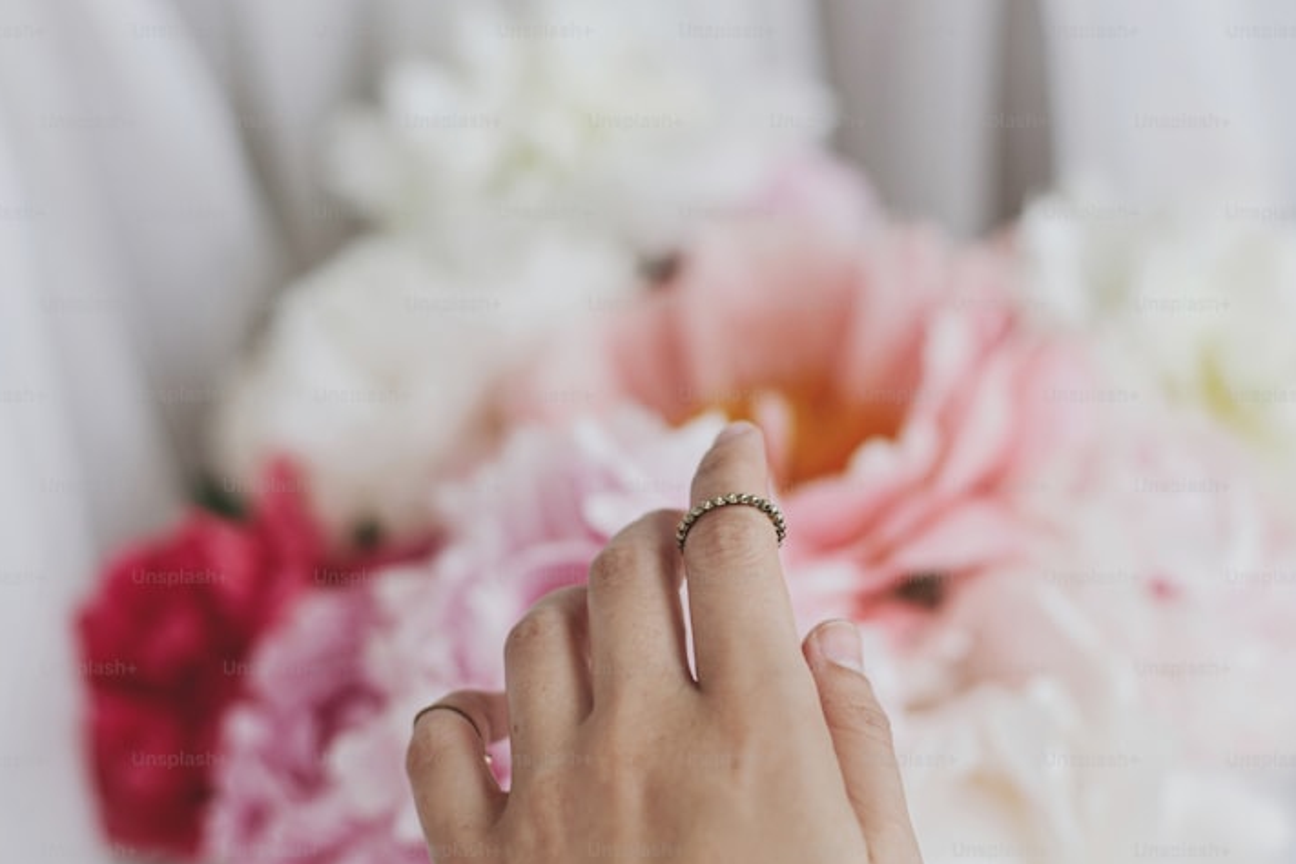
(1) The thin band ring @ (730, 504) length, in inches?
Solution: 0.7 in.
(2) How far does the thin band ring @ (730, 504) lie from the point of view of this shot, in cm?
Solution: 43.3 cm.
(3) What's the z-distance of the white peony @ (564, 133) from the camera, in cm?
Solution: 59.1 cm.
